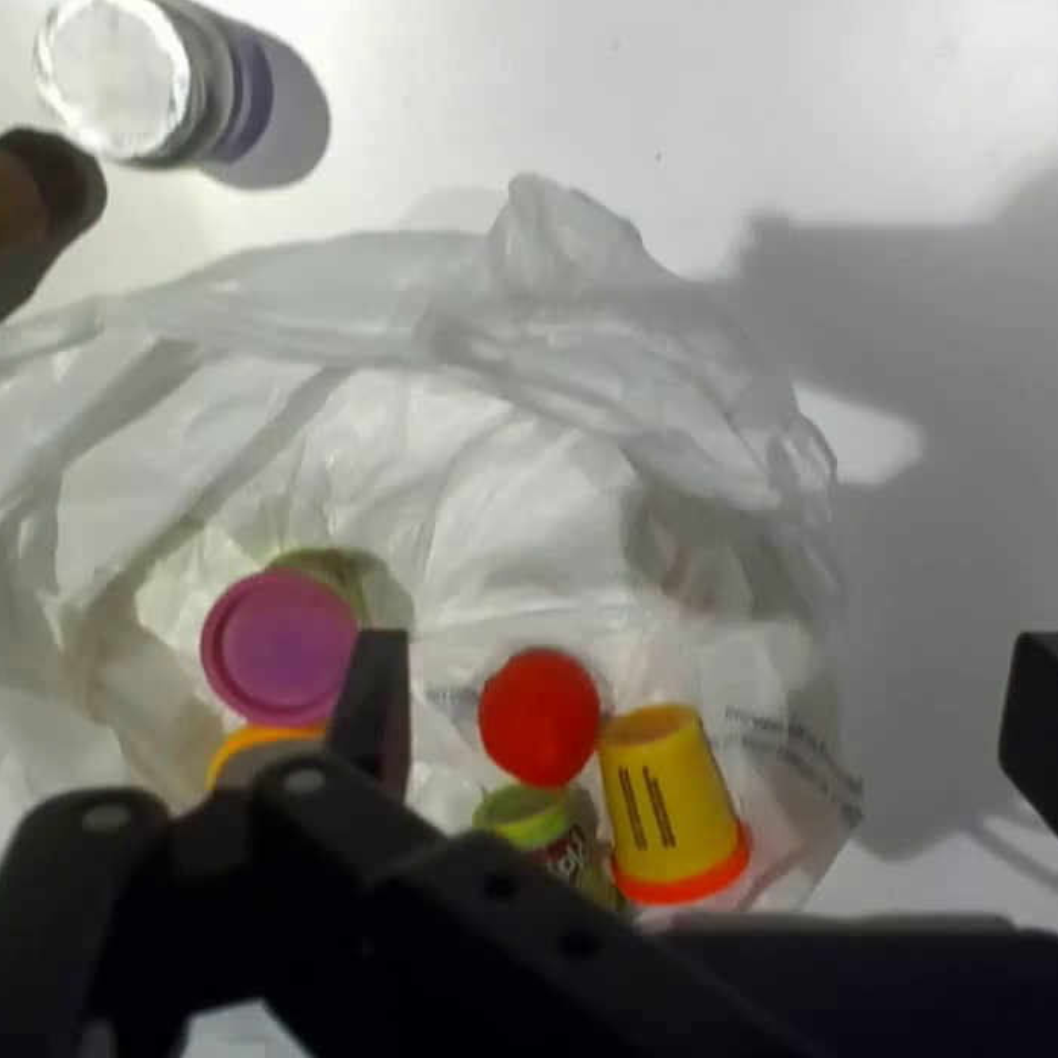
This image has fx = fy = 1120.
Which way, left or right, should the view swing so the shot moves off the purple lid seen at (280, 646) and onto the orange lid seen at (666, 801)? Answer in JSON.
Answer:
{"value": "right"}
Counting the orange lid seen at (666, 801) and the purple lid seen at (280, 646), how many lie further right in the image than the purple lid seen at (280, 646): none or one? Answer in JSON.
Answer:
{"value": "one"}
